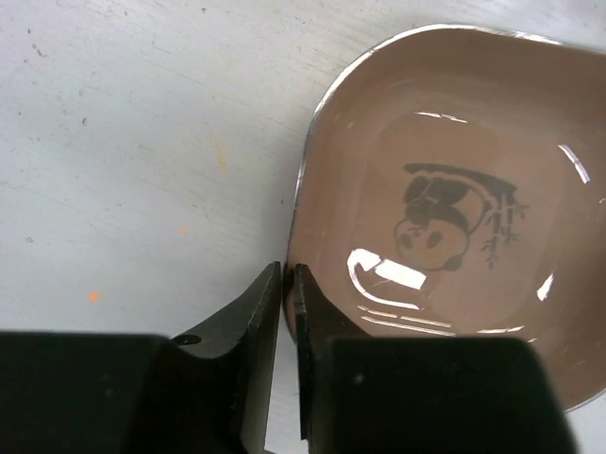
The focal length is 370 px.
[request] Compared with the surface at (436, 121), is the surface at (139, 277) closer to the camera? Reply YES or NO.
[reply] NO
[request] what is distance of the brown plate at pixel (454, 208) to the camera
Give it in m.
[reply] From the lens, the brown plate at pixel (454, 208) is about 0.164 meters away.
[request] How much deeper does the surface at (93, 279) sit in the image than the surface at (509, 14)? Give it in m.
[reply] Along the depth axis, the surface at (93, 279) lies beyond the surface at (509, 14) by 0.036 meters.
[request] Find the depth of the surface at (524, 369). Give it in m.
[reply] Looking through the camera, the surface at (524, 369) is about 0.032 meters away.
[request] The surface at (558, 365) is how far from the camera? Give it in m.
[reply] The distance between the lens and the surface at (558, 365) is 0.177 meters.
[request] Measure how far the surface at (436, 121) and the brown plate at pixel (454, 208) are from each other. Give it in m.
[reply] The actual distance between the surface at (436, 121) and the brown plate at pixel (454, 208) is close to 0.039 meters.
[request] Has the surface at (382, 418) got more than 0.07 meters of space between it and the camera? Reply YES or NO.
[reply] NO
